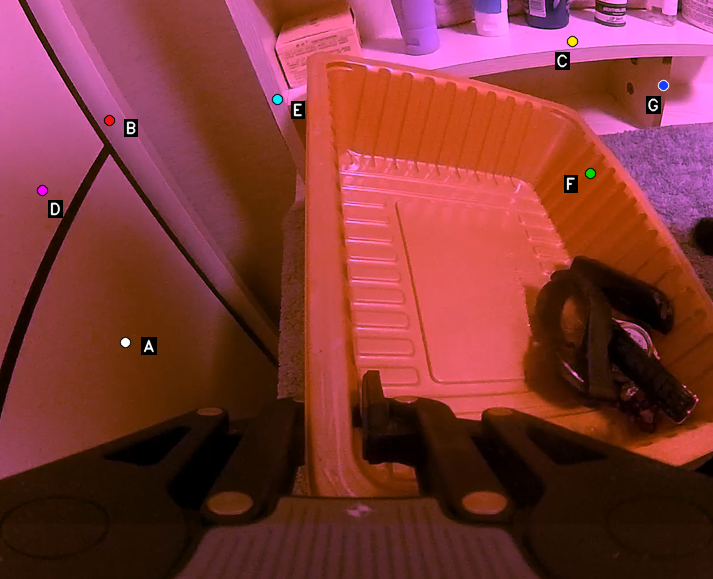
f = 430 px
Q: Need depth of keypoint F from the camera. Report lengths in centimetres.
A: About 26.0 centimetres.
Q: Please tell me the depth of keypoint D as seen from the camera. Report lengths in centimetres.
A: About 24.8 centimetres.
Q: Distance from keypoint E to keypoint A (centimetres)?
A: About 22.4 centimetres.
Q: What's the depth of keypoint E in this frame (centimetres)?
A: About 28.5 centimetres.
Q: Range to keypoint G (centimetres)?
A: About 28.7 centimetres.
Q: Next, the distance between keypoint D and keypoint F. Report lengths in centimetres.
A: About 38.5 centimetres.
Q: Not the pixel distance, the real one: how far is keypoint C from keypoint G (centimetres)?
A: About 10.9 centimetres.
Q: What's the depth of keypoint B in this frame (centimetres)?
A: About 31.8 centimetres.
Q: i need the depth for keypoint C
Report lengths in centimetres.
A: About 26.7 centimetres.
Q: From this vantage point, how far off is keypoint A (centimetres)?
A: About 31.8 centimetres.
